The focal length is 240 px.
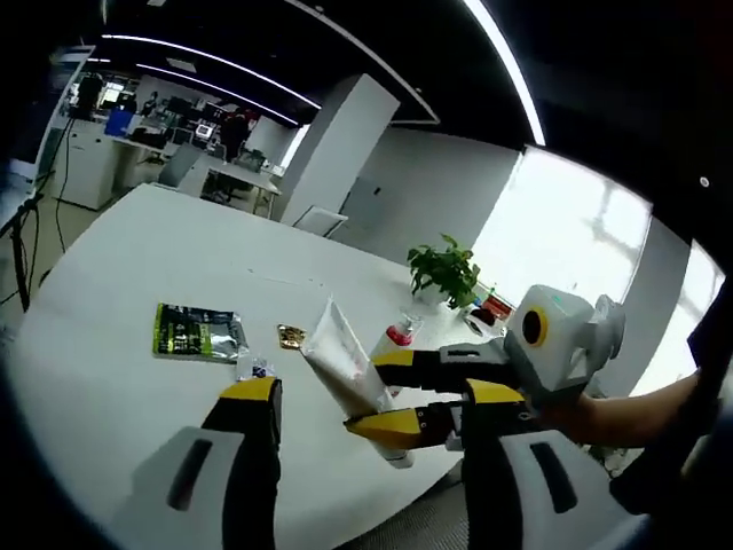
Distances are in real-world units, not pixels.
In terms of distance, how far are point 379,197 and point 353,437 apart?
365.2 cm

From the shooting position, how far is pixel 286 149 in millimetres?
5373

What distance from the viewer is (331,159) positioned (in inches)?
108.65

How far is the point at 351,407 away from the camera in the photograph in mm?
136

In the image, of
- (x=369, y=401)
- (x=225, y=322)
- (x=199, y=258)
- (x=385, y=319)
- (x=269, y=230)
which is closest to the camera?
(x=369, y=401)

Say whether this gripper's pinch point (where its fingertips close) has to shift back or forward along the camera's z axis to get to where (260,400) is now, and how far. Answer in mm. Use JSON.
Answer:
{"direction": "back", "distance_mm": 46}

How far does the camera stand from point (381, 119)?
2799mm

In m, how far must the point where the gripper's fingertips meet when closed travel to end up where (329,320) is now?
0.037

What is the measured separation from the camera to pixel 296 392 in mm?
321

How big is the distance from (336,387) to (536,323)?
5.18 inches

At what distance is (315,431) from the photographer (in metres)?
0.272

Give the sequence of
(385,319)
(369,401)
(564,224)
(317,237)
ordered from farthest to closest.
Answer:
1. (564,224)
2. (317,237)
3. (385,319)
4. (369,401)

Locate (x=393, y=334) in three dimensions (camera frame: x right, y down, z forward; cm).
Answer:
(3.3, 9.3, 37.4)

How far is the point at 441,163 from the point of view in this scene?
9.980 feet

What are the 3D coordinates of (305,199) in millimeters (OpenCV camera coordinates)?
(-840, -936, 2863)

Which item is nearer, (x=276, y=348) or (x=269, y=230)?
(x=276, y=348)

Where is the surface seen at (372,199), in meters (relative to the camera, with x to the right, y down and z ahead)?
(0.007, -1.186, 3.731)

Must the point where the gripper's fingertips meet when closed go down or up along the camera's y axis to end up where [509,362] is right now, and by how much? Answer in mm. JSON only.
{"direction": "down", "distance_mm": 19}

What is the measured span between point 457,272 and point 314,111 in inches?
219.42

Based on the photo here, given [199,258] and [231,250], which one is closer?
[199,258]

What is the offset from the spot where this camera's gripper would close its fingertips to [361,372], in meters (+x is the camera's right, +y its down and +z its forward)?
(-0.005, 0.015, 0.027)

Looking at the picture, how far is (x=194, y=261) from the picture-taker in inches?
17.93

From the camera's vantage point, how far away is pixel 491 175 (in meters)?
2.542

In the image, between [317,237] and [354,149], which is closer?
[317,237]

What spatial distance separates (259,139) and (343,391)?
6.470m

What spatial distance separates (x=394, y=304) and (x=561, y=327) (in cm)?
82.6

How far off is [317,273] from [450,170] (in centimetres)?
282.3
